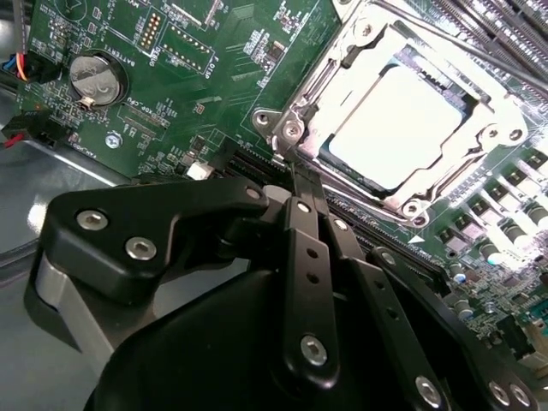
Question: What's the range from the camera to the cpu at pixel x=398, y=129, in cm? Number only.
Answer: 13.9

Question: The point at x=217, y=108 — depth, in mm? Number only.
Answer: 146

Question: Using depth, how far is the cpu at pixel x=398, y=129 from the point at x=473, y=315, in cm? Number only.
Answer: 14.1

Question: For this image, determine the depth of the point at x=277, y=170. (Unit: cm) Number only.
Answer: 15.8

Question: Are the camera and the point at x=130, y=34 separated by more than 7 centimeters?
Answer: yes

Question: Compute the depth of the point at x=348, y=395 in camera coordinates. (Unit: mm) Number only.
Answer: 67

